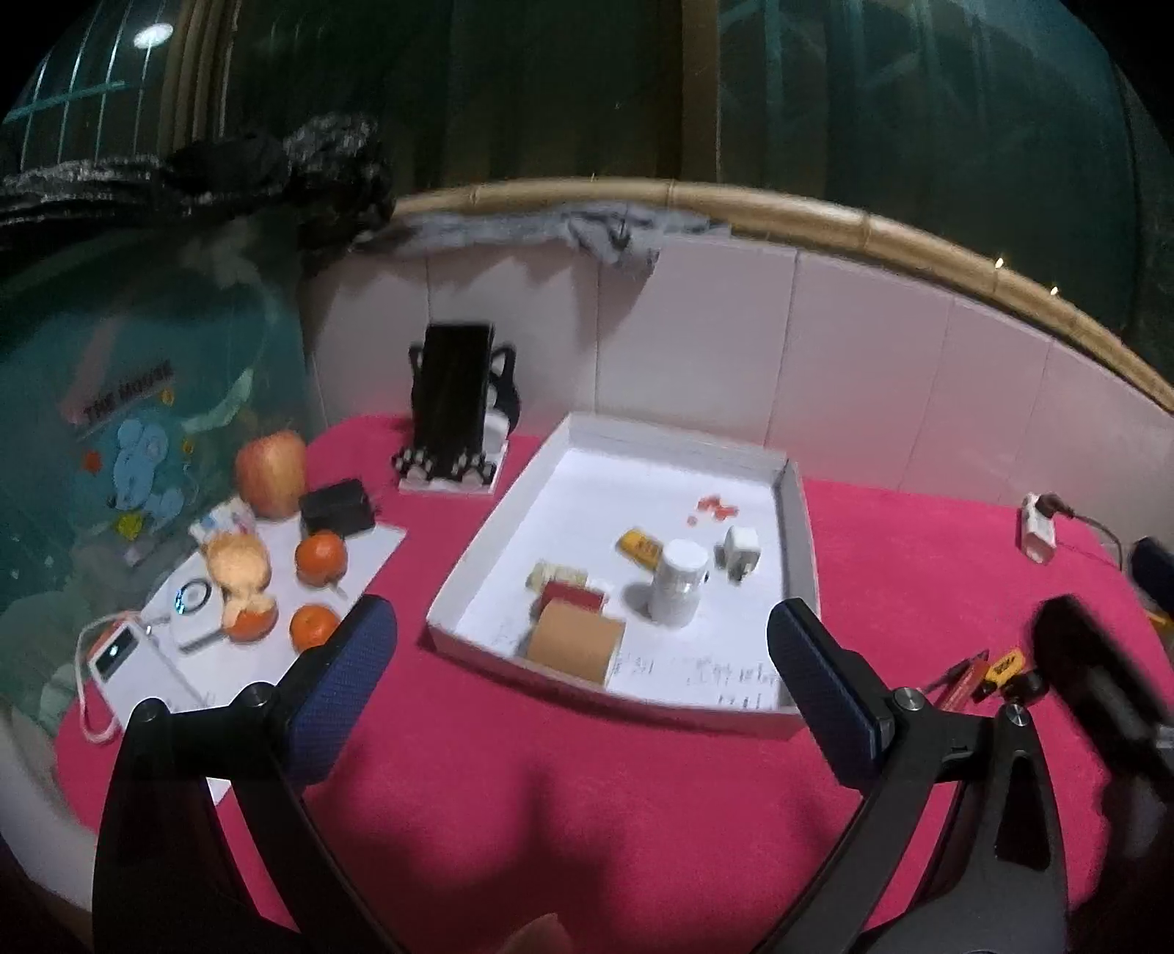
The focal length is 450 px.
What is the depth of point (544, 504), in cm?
43.1
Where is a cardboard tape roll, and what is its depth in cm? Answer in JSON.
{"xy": [576, 639], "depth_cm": 24.9}
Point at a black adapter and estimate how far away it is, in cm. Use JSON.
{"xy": [337, 506], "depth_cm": 35.5}
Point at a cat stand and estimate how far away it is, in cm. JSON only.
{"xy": [450, 399], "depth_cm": 43.6}
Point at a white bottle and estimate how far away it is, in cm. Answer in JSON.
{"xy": [679, 580], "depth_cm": 28.7}
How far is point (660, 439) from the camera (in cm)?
48.2
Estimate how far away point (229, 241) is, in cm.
30.3
